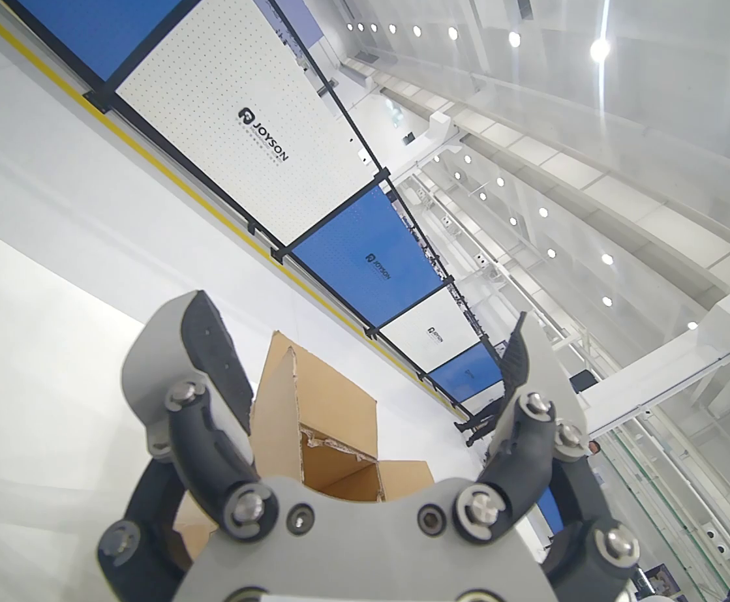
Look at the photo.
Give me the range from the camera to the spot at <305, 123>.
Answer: 2.15 meters
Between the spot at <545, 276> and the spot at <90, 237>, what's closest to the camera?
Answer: The spot at <90, 237>
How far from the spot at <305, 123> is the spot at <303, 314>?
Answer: 1.41 meters
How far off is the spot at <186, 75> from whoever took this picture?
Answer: 1.85 meters
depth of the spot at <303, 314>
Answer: 2.54 meters
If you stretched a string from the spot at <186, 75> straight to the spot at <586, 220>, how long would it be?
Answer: 6.12 meters
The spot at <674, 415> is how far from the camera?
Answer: 5.57 meters
